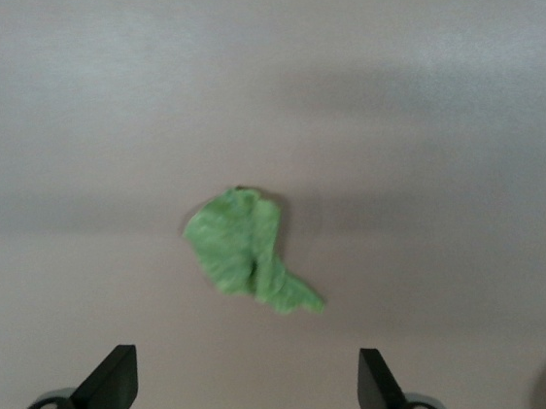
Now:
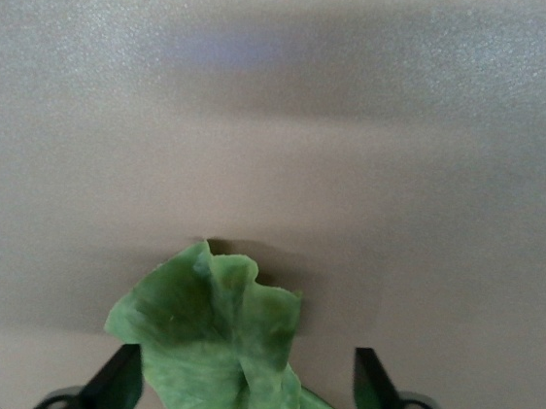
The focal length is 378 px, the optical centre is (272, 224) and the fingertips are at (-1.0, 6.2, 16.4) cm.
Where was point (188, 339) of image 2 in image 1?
[225, 239]
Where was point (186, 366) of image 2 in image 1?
[223, 257]
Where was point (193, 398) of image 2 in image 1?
[226, 277]
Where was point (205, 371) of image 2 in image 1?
[233, 259]
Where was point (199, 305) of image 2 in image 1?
[233, 216]
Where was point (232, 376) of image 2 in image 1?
[247, 262]
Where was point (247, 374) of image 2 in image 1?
[255, 259]
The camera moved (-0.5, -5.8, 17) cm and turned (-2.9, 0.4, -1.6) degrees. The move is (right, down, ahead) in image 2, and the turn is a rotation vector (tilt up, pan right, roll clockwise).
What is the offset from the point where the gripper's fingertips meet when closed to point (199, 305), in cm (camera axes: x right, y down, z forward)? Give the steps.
Match in image 1: (233, 216)
Lens distortion: small
Corrected for the turn = (233, 216) rotated by (2.9, -0.4, 1.6) degrees = (231, 196)
Parallax in y = 196 − 305 = -109 px
Pixels from centre = 196 − 224 = -28 px
Depth = (focal length × move down − pixels from centre × move ahead) / parallax = (378 × (-5.8) − (-28) × 17) / (-109) = (-2192.4 − (-476)) / (-109) = -1716.4 / (-109) = 15.7 cm
Right of the camera = (x − centre x) × depth / focal length = (199 − 272) × 15.7 / 378 = -3.0 cm
Down from the camera = (y − centre y) × depth / focal length = (305 − 224) × 15.7 / 378 = 3.4 cm
Offset = (right, down, depth) − fingertips = (-3.0, 3.4, 15.7) − (-1.0, 6.2, 16.4) = (-2.0, -2.8, -0.7) cm
If I closed now, would that point be between the fingertips? no
